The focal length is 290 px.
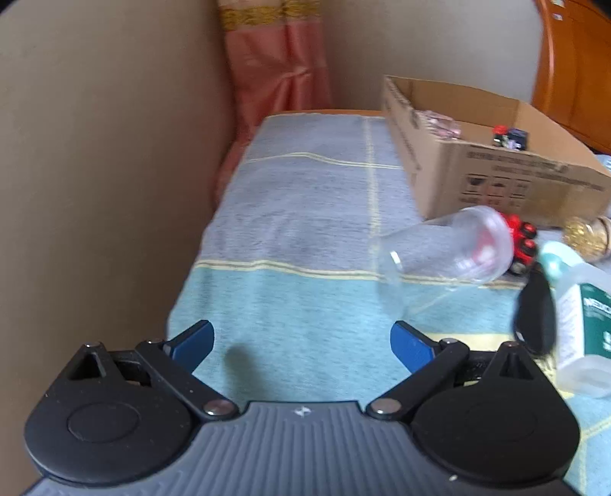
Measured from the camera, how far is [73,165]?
0.264 meters

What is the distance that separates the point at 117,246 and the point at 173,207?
0.500 ft

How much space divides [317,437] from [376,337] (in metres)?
0.117

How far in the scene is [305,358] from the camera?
15.3 cm

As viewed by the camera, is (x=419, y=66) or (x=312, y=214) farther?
(x=419, y=66)

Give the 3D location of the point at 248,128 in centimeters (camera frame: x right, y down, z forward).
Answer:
(-13.5, -32.1, 65.5)

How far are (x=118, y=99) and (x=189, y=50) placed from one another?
0.712ft

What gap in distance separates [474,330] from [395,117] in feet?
0.807

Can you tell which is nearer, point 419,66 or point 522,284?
point 522,284

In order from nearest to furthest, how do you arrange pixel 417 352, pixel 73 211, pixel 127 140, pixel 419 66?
pixel 417 352 → pixel 73 211 → pixel 127 140 → pixel 419 66

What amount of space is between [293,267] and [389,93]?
0.256 meters

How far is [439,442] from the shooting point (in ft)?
0.146

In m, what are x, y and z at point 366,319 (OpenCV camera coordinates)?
(0.039, 0.039, 0.169)

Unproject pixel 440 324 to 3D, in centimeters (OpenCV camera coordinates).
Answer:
(8.6, 4.3, 16.0)

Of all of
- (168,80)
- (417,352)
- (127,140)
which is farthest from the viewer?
(168,80)

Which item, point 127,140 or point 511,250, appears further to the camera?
point 127,140

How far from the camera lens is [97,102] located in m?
0.272

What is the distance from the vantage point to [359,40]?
682mm

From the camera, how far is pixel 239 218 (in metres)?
0.228

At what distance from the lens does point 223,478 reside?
3.8cm

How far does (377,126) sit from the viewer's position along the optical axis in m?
0.348

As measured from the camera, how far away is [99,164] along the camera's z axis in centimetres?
30.9

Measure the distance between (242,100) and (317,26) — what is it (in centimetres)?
27.8
